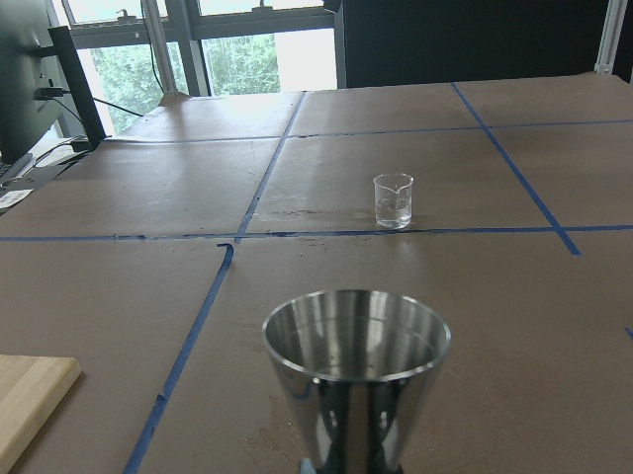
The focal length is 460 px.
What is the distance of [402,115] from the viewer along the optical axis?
102.0 cm

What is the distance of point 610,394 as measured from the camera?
350 millimetres

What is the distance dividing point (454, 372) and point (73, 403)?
317 millimetres

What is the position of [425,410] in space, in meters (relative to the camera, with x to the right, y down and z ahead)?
(0.083, 0.131, 0.352)

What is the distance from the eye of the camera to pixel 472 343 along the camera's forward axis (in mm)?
408

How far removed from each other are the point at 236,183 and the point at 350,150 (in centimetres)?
22.8

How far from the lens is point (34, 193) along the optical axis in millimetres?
790

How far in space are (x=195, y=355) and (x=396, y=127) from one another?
0.68m

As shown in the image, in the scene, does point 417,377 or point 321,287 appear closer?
point 417,377

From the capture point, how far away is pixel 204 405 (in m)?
0.37

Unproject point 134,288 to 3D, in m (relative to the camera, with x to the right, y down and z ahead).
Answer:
(-0.207, 0.056, 0.520)

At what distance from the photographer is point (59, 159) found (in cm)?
107.9

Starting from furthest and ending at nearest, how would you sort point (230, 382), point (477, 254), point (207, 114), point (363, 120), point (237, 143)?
point (207, 114)
point (363, 120)
point (237, 143)
point (477, 254)
point (230, 382)

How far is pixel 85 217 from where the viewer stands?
689mm

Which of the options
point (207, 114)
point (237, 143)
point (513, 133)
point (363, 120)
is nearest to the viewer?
point (513, 133)

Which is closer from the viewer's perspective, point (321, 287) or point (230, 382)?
point (230, 382)

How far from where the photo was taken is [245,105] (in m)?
1.20

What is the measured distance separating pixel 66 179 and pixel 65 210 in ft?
0.49

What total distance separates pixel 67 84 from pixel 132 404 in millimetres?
897

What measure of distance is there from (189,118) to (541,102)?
823mm

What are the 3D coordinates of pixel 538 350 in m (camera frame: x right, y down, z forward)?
(0.190, 0.095, 0.395)

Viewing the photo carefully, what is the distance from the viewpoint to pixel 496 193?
0.66 meters

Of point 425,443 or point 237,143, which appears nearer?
point 425,443
